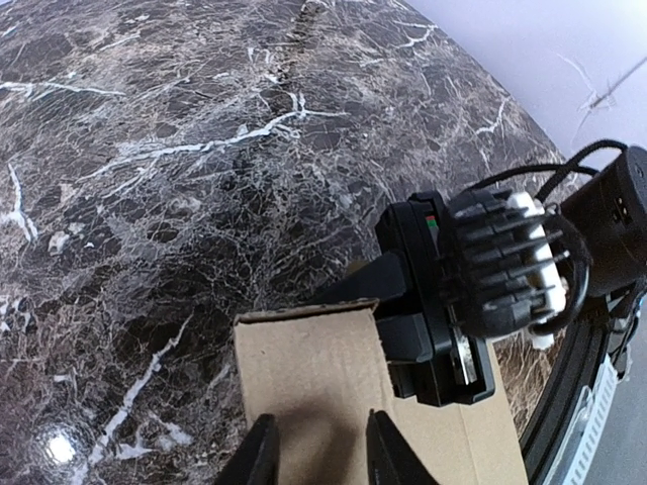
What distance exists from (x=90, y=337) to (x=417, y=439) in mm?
204

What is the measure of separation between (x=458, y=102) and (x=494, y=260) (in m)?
0.354

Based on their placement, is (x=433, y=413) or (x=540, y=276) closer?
(x=540, y=276)

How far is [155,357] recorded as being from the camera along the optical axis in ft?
0.560

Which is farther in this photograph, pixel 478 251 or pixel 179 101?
pixel 179 101

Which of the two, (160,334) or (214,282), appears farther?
(214,282)

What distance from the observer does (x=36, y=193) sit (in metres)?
0.179

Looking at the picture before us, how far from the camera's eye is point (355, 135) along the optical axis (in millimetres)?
291

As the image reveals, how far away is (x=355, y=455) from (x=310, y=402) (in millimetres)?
24

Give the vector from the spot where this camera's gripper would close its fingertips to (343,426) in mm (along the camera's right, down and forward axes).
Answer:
(7, 6, 10)

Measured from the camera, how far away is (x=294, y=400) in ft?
0.338

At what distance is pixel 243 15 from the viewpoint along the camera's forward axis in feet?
1.062

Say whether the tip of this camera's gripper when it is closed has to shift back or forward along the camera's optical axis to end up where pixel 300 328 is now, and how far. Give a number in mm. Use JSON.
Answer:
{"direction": "forward", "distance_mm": 23}

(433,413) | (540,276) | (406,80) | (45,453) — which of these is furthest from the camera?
(406,80)

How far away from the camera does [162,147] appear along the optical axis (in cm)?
22.5

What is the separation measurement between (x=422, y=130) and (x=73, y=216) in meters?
0.316

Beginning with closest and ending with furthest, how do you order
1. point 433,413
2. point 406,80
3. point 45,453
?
point 45,453, point 433,413, point 406,80

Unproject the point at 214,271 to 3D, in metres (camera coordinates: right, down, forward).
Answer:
(-0.060, 0.016, 0.203)

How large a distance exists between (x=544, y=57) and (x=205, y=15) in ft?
1.732

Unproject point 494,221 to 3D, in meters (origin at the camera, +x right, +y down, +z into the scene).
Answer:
(0.063, -0.008, 0.110)

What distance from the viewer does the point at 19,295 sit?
0.500 ft

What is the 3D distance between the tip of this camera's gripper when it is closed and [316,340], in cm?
3.1

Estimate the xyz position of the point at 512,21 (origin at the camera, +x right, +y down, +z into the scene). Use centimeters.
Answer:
(33.5, -37.8, 43.9)

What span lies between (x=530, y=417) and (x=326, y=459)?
0.239 m

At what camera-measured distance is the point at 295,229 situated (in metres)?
0.233

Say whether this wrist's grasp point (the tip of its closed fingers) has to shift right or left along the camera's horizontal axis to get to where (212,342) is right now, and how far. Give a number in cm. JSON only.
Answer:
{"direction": "left", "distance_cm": 6.0}

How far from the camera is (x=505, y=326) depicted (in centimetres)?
10.2
